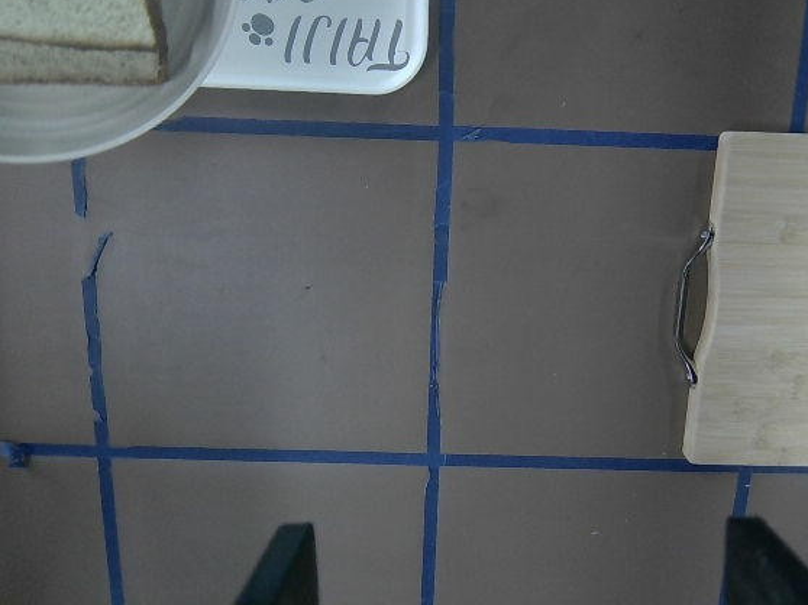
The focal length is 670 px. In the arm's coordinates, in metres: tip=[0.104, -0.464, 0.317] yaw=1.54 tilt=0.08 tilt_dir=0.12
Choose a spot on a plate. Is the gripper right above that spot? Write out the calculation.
Plate: pixel (49, 122)
Where the gripper would land: (478, 296)
Error right in the image ≈ -0.212 m
Error up in the image ≈ 0.116 m
Image right, in the arm's axes = (cos(yaw), sin(yaw)) = (cos(1.54), sin(1.54)) = (0.031, 1.000)
Image up, in the arm's axes = (-sin(yaw), cos(yaw)) = (-1.000, 0.031)
Move = error right · image right + error up · image up = -0.212 · (0.031, 1.000) + 0.116 · (-1.000, 0.031) = (-0.123, -0.208) m
Target = tip + move = (0.104, -0.464) + (-0.123, -0.208) = (-0.019, -0.672) m
Distance to move = √((-0.123)² + (-0.208)²) = 0.242 m
Lined up (within 0.02 m)? 0.242 ≥ 0.02, so no
